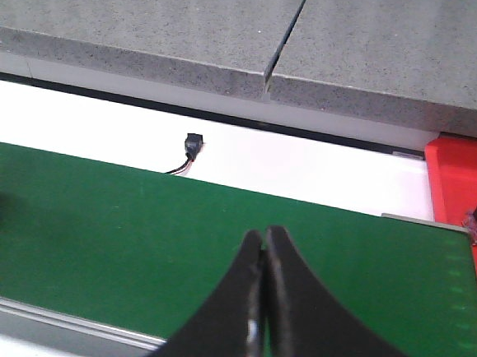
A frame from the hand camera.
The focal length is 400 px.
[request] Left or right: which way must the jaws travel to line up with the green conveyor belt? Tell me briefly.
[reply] To grasp the green conveyor belt, the jaws have to slide left.
